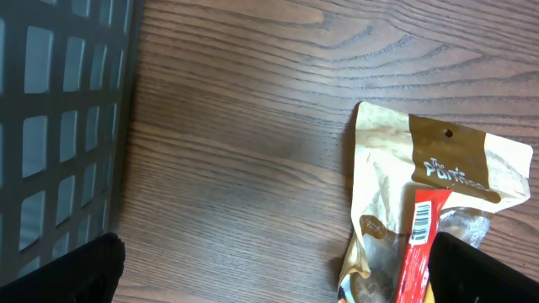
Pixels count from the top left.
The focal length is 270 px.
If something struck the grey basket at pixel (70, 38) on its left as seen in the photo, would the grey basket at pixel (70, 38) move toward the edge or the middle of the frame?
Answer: the middle
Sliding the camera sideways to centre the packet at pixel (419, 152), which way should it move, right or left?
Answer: right
